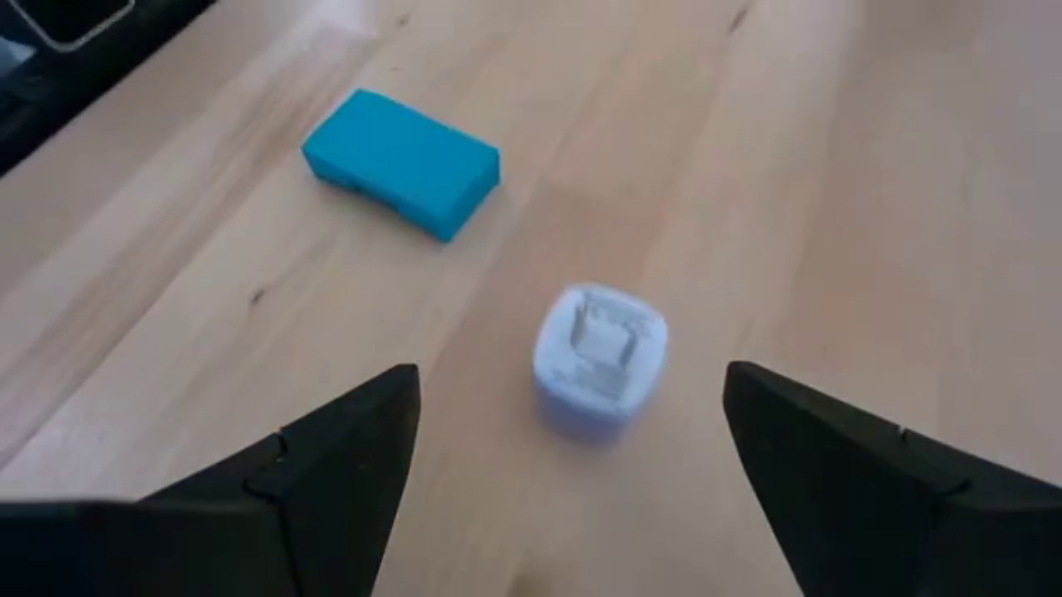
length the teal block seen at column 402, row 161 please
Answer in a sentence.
From one end to the other, the teal block seen at column 402, row 161 is roughly 6 centimeters.
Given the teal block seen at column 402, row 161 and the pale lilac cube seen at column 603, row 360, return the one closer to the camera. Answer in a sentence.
Comparing how far the teal block seen at column 402, row 161 and the pale lilac cube seen at column 603, row 360 are from the camera, the nearer is the pale lilac cube.
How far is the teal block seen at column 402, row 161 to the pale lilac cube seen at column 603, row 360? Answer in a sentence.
Taking depth into account, the teal block seen at column 402, row 161 and the pale lilac cube seen at column 603, row 360 are 10 centimeters apart.
